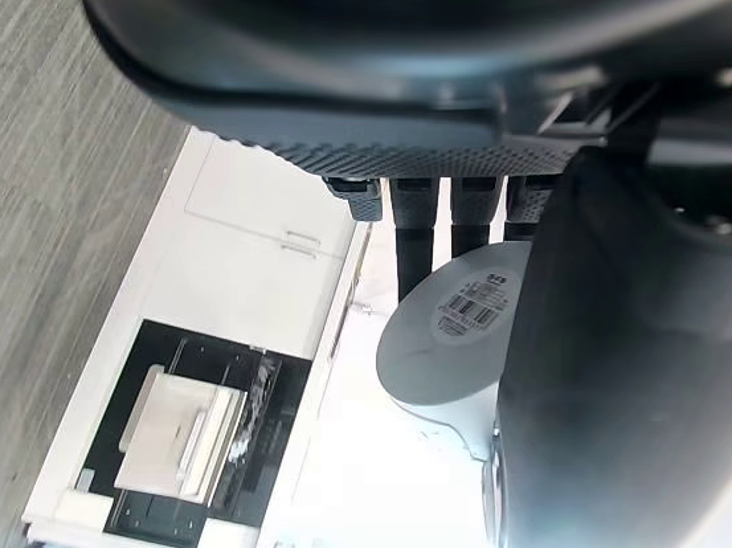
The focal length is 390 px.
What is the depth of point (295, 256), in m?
1.541
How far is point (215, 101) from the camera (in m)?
0.053
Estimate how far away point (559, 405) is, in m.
0.057
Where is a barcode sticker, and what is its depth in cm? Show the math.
Location: (475, 306)
Opposite edges: (435, 338), (516, 276)
Span in pixels = √((516 - 435)² + (338 - 276)²) = 102 px
True span ≈ 3.0 cm
Distance = focal length × true span / span in pixels = 390 × 3.0 / 102 = 11.5 cm
